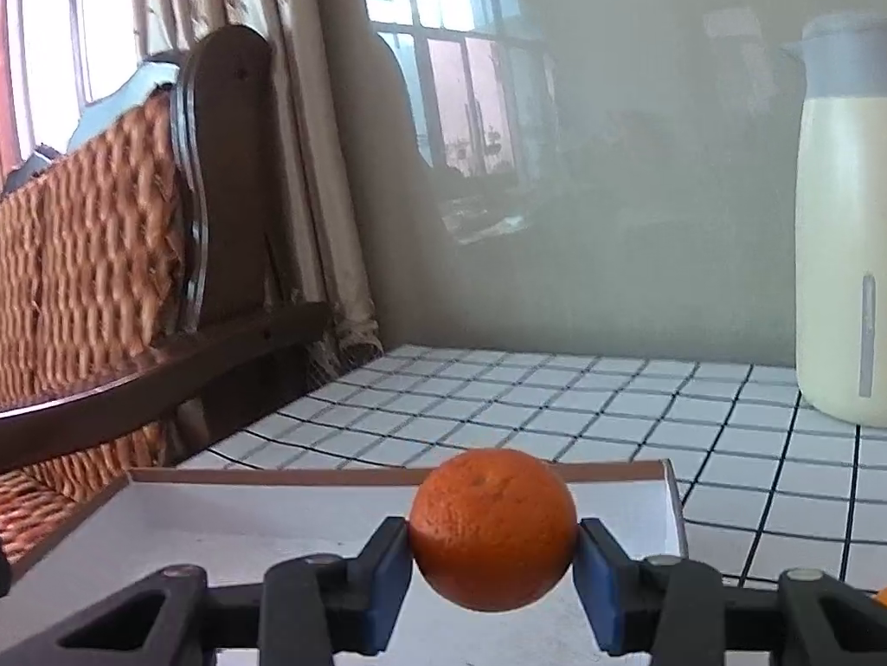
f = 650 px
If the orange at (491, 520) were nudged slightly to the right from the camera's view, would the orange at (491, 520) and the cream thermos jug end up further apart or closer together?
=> Closer together.
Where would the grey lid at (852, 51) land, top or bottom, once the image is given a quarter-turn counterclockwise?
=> Top.
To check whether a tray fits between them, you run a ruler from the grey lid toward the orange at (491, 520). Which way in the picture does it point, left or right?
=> Left.
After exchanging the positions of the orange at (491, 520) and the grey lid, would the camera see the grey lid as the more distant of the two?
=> No.
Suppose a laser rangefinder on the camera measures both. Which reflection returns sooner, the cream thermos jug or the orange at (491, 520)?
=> The orange.
